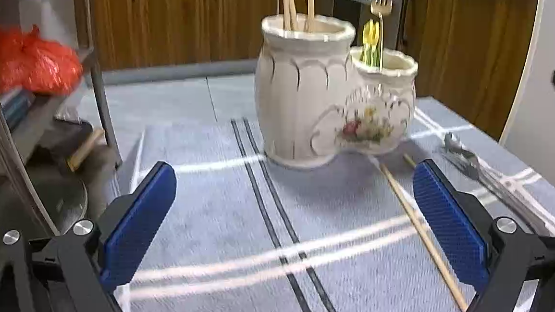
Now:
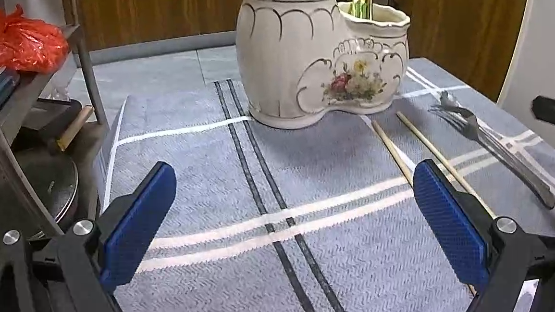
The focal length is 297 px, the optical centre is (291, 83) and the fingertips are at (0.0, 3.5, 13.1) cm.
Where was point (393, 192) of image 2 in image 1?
[396, 230]
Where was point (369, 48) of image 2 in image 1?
[379, 95]
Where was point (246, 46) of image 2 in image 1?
[264, 91]
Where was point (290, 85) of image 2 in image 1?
[305, 130]
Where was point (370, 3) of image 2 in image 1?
[381, 49]
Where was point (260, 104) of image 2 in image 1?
[276, 145]
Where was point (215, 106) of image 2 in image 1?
[232, 145]
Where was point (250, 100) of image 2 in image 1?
[266, 141]
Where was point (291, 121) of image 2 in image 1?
[304, 162]
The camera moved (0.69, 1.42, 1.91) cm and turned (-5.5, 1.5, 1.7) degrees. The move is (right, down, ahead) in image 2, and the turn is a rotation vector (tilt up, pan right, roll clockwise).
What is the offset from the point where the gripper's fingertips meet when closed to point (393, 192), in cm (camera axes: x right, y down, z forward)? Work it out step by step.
Match in image 1: (396, 230)
Lens distortion: too large to triangulate
Estimated depth ≈ 20.3 cm
Right of the camera ≈ 7.6 cm
Down from the camera ≈ 8.2 cm
From the fingertips = (right, down, depth) - fingertips = (7.6, 8.2, 20.3) - (0.0, 3.5, 13.1) = (7.6, 4.7, 7.2) cm
Would closing now pinch that exact spot? no
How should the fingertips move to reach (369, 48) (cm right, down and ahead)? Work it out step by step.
Match in image 1: (379, 95)
Lens distortion: too large to triangulate
Estimated depth ≈ 25.7 cm
Right of the camera ≈ 7.0 cm
Down from the camera ≈ -3.2 cm
From the fingertips = (right, down, depth) - fingertips = (7.0, -3.2, 25.7) - (0.0, 3.5, 13.1) = (7.0, -6.7, 12.6) cm
Would closing now pinch that exact spot? no
